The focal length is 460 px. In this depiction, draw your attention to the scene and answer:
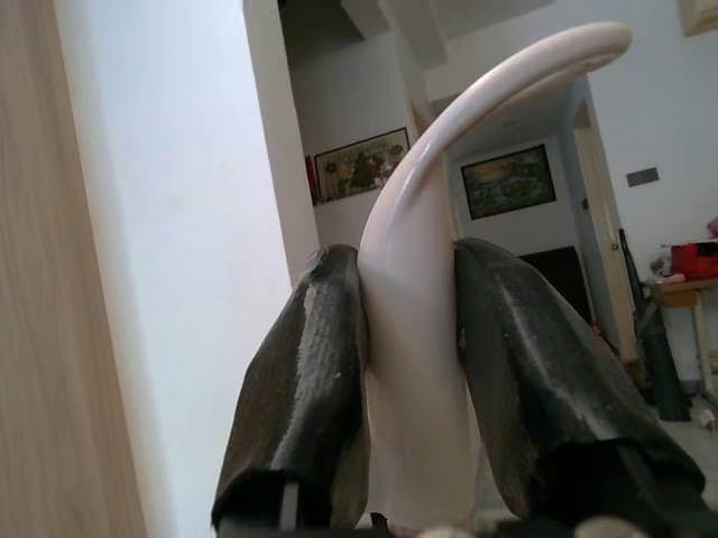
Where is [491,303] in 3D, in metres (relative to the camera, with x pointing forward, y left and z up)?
(0.069, -0.020, -0.006)

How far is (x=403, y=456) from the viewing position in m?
0.089

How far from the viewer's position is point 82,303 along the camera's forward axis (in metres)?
0.925

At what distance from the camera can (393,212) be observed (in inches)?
3.11

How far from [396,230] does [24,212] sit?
1.016 metres

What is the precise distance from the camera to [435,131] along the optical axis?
75 millimetres

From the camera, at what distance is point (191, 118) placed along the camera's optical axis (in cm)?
89.6

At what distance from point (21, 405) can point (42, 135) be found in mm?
529

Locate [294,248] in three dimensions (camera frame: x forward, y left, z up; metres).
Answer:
(0.859, 0.125, 0.028)

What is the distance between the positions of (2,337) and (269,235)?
1.614ft

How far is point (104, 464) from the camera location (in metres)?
0.889

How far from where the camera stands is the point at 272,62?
930mm

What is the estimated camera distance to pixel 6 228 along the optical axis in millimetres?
825

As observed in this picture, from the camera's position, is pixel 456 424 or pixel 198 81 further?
pixel 198 81

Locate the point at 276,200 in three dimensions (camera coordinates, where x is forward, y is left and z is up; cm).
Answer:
(83.8, 15.5, 11.6)

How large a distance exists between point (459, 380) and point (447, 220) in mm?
33

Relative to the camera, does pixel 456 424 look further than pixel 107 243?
No

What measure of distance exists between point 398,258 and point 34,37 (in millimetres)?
1213

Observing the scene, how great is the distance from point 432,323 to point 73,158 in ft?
3.685

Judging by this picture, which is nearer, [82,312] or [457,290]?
[457,290]

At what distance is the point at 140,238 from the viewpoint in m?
0.938
